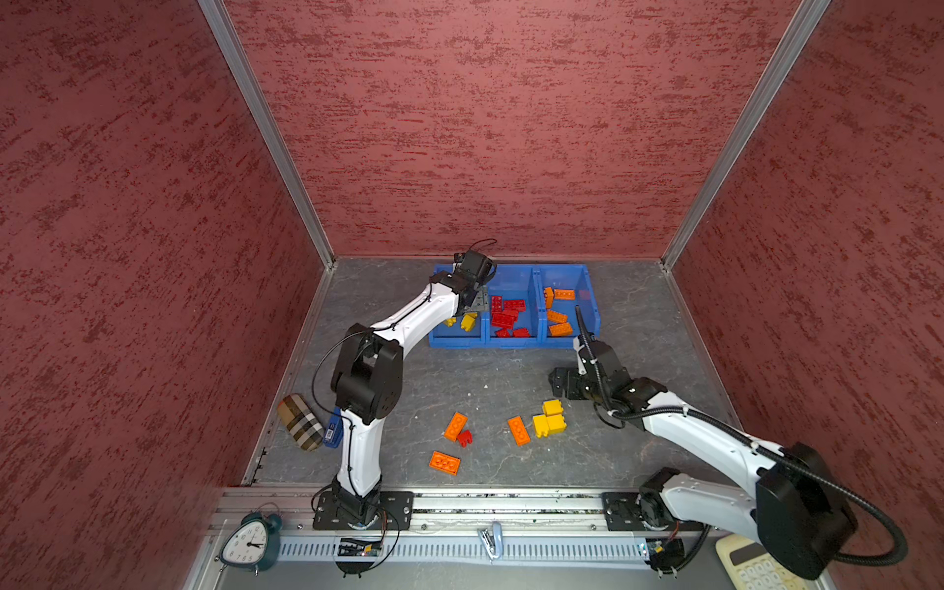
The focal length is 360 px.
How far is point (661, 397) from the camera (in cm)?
59.3
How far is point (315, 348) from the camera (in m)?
1.034
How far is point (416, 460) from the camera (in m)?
0.832
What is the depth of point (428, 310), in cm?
61.5
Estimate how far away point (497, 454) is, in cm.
83.7
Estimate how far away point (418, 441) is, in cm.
85.6
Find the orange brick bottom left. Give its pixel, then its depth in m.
(448, 464), 0.809 m
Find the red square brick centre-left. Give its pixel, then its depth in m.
(504, 315), 1.064 m
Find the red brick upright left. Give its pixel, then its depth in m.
(514, 306), 1.092 m
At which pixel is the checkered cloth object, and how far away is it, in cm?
(309, 433), 83.6 cm
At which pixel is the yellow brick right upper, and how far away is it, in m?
(551, 407), 0.883 m
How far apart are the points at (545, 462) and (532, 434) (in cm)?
6.6
